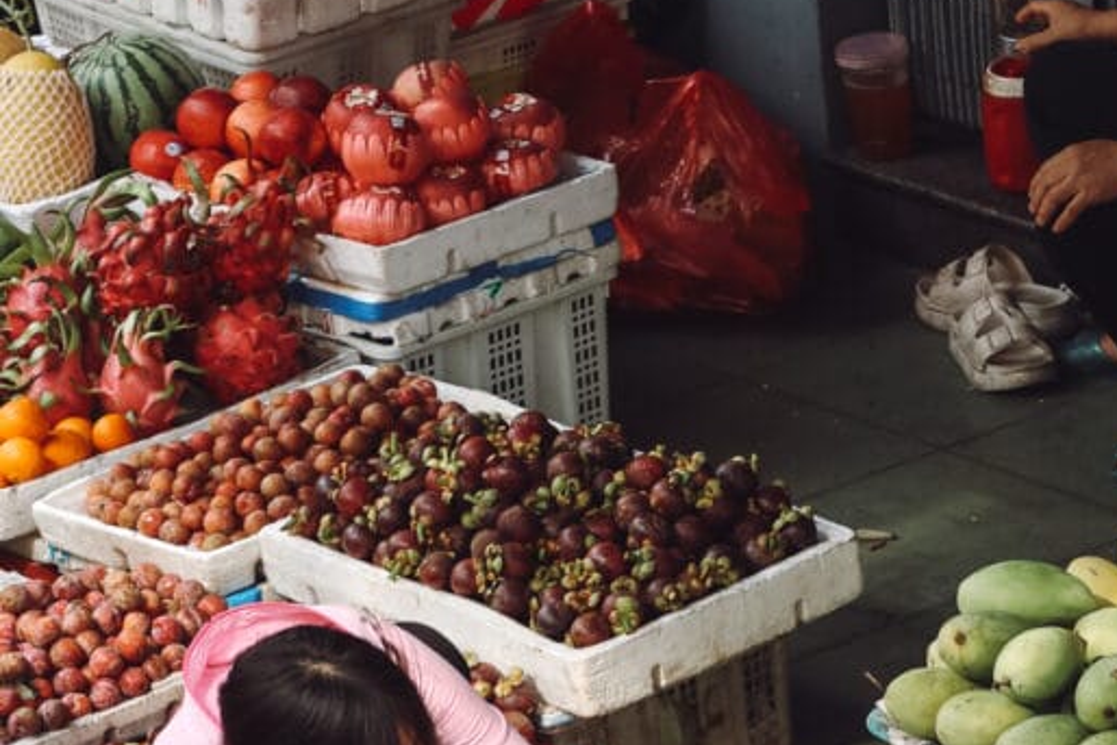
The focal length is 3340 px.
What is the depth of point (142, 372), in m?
6.691
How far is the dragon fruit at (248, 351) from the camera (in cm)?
677.3
